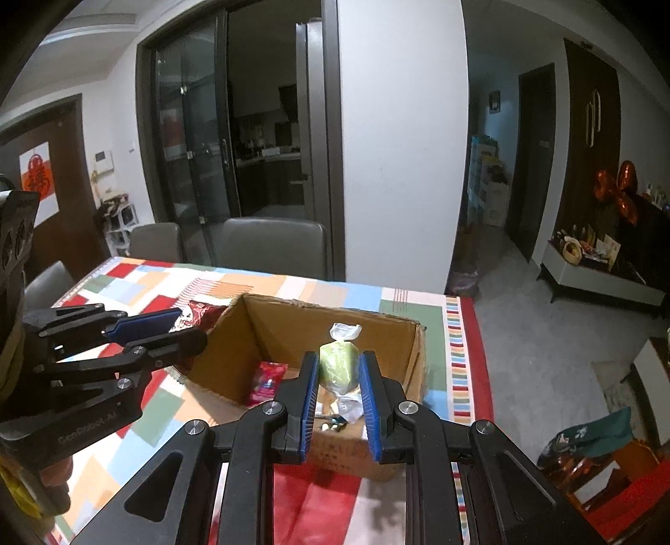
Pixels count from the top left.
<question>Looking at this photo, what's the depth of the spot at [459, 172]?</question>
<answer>1.050m</answer>
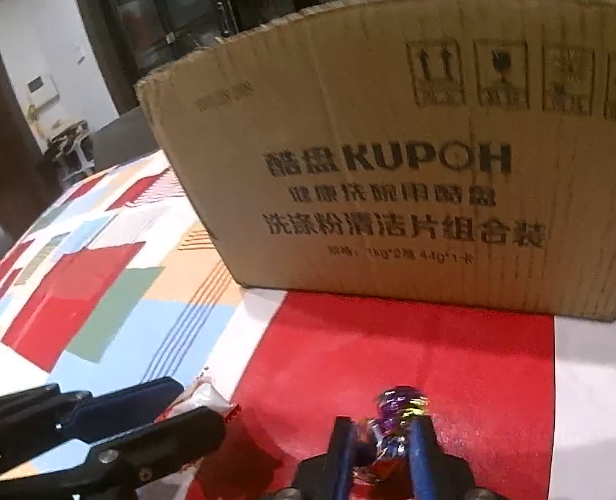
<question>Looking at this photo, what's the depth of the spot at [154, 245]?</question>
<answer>0.369m</answer>
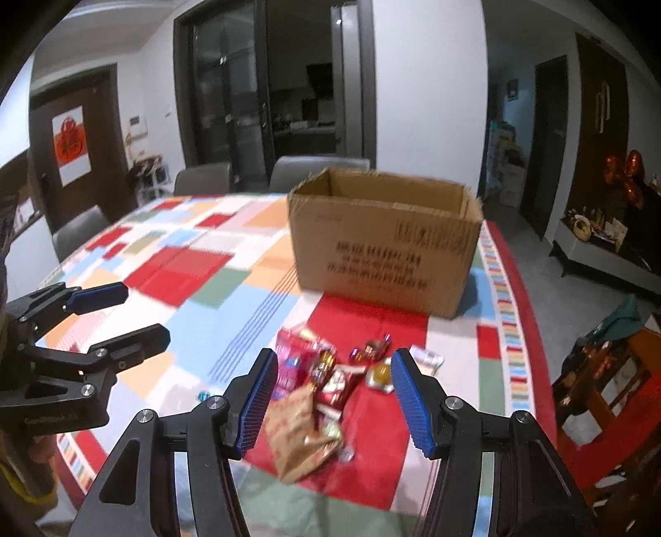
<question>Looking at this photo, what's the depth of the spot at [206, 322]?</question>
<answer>0.342m</answer>
